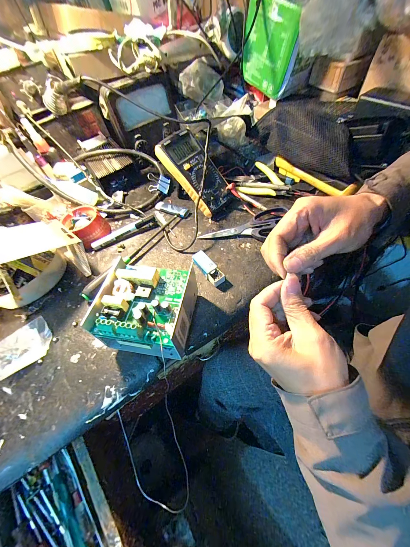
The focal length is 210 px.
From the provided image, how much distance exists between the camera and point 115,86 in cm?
48.2

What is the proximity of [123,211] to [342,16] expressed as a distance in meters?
0.499

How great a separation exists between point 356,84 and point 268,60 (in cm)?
19.8

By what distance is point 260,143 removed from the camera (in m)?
0.470

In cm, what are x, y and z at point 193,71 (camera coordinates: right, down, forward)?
(-2.7, -45.7, 47.8)

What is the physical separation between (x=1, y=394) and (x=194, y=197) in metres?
0.435

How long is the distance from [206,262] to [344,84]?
0.494 meters

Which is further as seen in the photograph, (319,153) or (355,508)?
(319,153)

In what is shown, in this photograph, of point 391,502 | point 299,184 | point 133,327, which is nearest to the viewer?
point 391,502

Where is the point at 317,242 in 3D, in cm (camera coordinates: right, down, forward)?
(11.0, -3.0, 20.5)

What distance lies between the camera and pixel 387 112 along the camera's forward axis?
351 mm

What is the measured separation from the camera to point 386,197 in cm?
21.6

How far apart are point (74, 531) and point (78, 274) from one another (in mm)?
367

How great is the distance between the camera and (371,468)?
0.153 metres

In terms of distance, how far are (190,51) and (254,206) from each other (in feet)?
1.287

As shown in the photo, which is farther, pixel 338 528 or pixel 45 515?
pixel 45 515

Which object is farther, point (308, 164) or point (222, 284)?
point (308, 164)

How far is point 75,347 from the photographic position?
0.315 m

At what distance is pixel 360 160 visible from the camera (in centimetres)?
36.9

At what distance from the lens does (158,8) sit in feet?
1.877

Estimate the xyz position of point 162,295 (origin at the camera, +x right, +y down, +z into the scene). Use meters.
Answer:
(-0.056, 0.029, 0.279)

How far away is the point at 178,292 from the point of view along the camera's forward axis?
0.918 feet

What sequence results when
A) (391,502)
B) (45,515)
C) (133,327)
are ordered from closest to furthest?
(391,502) < (133,327) < (45,515)
